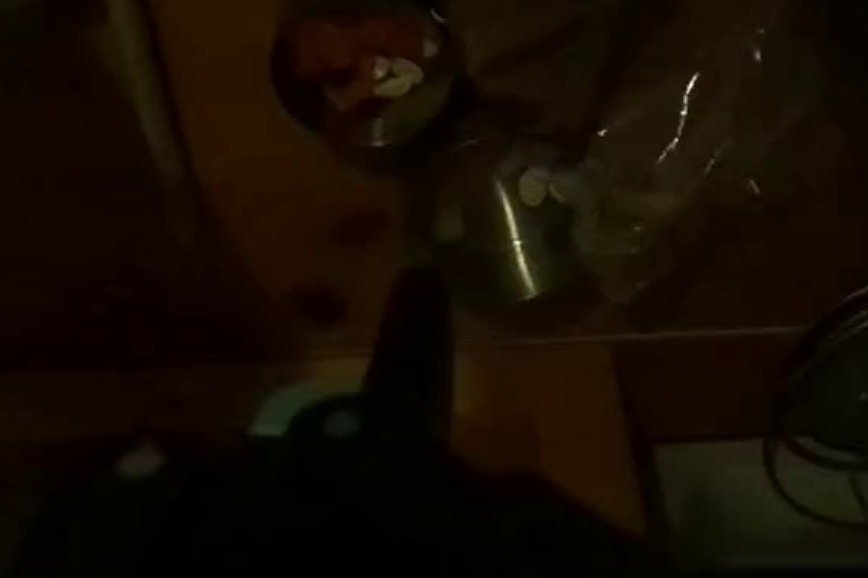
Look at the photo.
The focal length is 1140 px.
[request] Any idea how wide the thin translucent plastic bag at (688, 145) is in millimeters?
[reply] Probably around 65 mm.
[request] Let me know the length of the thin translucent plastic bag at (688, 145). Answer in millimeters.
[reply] Roughly 129 mm.
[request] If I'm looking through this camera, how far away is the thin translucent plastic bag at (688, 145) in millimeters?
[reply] Roughly 491 mm from the viewpoint.
